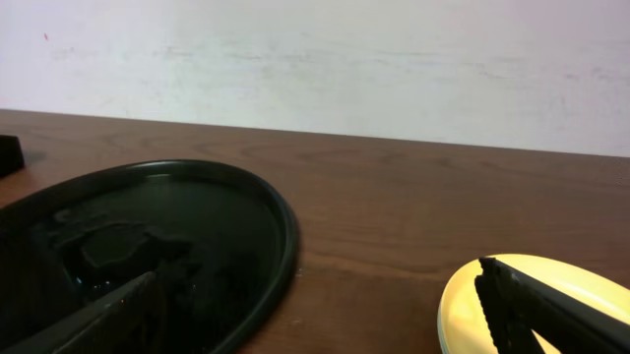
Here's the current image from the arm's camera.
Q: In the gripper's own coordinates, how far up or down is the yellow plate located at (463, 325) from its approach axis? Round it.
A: down: 15cm
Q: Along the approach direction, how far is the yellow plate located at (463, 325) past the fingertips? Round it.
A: 12cm
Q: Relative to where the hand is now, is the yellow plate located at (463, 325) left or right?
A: right
